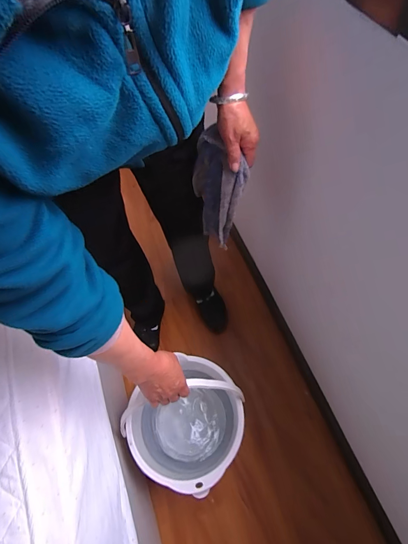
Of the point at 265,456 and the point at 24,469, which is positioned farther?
the point at 265,456

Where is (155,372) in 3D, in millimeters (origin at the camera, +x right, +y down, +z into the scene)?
(-76, 157, 476)

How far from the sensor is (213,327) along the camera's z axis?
3.354 ft

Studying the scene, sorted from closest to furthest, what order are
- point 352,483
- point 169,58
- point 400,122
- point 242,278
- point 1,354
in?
point 169,58 → point 400,122 → point 1,354 → point 352,483 → point 242,278

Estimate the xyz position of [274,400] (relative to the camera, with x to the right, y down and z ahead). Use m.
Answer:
(0.220, 0.398, 0.940)

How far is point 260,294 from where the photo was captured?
108.4cm

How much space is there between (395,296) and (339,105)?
0.34m

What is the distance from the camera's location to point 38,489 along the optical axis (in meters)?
0.44

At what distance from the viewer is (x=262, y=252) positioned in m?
0.97

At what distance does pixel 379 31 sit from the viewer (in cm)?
41.1

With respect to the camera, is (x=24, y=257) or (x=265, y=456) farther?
(x=265, y=456)

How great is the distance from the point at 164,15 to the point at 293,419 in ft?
3.20

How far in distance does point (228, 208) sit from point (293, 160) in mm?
179

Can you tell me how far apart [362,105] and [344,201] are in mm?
157

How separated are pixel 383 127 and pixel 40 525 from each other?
76.2 centimetres

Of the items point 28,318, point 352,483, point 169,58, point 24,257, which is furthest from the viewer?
point 352,483

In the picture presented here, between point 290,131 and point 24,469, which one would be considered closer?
point 24,469

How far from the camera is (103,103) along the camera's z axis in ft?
0.62

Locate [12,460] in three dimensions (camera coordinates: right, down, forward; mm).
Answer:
(-289, 284, 457)

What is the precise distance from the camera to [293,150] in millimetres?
618

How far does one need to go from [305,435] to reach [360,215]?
0.66 meters

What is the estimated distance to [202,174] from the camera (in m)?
0.59

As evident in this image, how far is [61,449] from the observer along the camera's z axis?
18.94 inches
